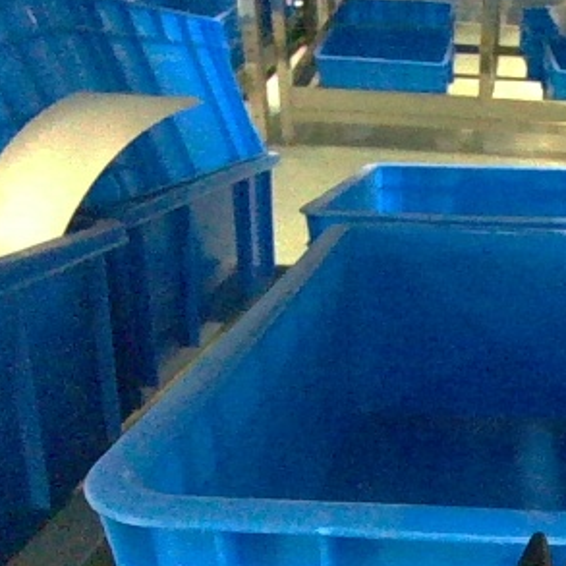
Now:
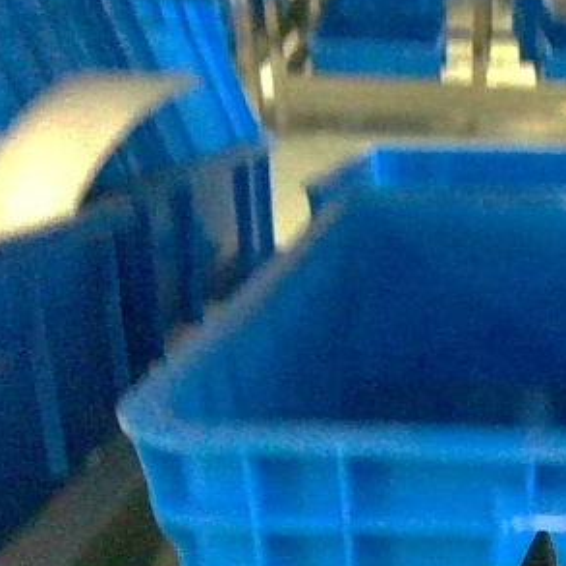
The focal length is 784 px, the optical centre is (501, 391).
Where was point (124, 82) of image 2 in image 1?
[120, 103]
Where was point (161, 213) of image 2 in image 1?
[156, 233]
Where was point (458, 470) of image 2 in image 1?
[450, 551]
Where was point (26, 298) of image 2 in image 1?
[10, 326]
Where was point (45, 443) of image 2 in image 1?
[27, 474]
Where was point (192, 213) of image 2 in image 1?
[189, 233]
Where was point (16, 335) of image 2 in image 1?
out of view
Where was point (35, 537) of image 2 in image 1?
out of view
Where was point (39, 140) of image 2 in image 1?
[31, 160]
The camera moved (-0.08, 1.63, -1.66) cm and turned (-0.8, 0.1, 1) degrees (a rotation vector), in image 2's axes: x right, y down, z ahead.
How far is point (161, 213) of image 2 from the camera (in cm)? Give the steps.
In image 1: (156, 233)
Lens distortion: small
Without the rotation = (156, 233) rotated by (0.8, -0.1, -1) degrees = (151, 228)
Disparity in y = 228 - 213 = 15 px
Pixels from centre = 228 - 391 = -163 px
Depth = (focal length * move down - pixels from centre * move ahead) / disparity = (784 * 1.63 - (-163) * (-1.66)) / 15 = (1277.92 - 270.58) / 15 = 1007.34 / 15 = 67.2 cm
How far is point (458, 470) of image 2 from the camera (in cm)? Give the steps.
In image 1: (450, 551)
Lens distortion: small
Without the rotation = (450, 551) rotated by (0.8, -0.1, -1) degrees = (451, 541)
Disparity in y = 541 - 470 = 71 px
Pixels from centre = 541 - 391 = 150 px
Depth = (focal length * move down - pixels from centre * move ahead) / disparity = (784 * 1.63 - 150 * (-1.66)) / 71 = (1277.92 - (-249)) / 71 = 1526.92 / 71 = 21.5 cm
